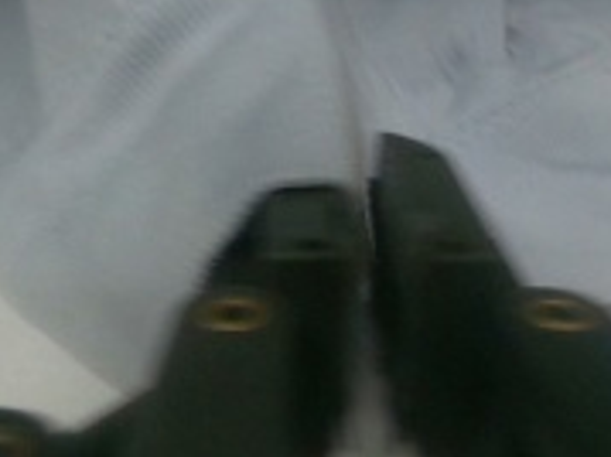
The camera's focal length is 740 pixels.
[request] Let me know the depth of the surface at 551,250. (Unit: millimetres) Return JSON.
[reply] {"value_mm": 174}
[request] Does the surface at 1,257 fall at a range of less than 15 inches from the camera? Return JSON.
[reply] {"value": true}
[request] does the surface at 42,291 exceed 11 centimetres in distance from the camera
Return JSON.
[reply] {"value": true}
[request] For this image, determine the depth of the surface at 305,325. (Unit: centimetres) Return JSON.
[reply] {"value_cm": 8.3}
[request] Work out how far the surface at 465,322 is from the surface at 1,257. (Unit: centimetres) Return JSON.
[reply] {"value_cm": 12.8}
